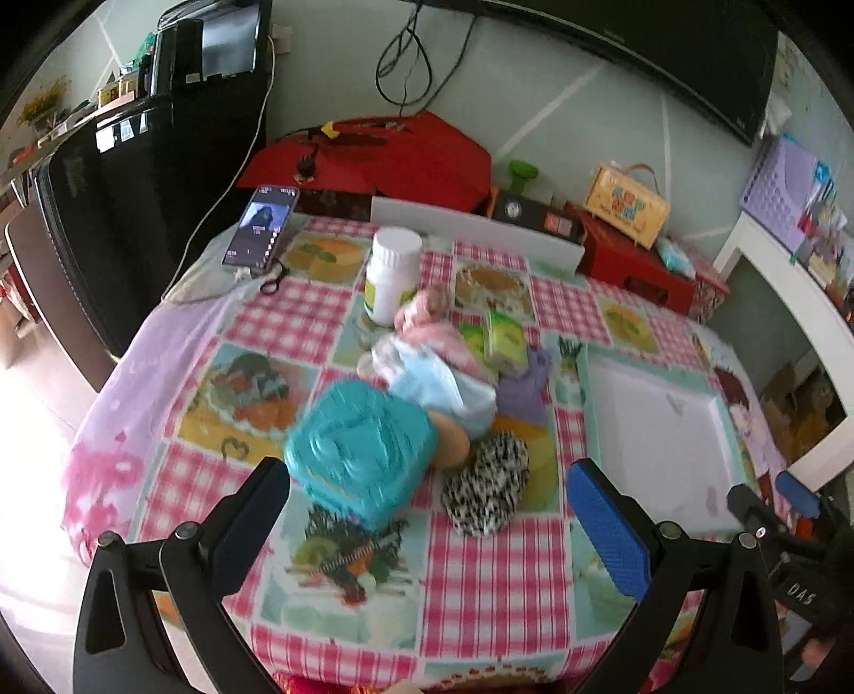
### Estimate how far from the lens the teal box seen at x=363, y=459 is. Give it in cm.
17.8 centimeters

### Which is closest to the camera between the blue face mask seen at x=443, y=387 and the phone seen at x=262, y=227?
the blue face mask

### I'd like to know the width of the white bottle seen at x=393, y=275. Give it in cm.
5.7 centimeters

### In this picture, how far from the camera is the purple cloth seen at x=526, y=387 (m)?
0.322 meters

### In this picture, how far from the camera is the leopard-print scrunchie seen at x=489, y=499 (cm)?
23.4 centimeters

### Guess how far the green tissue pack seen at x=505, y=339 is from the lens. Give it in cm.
32.1 centimeters

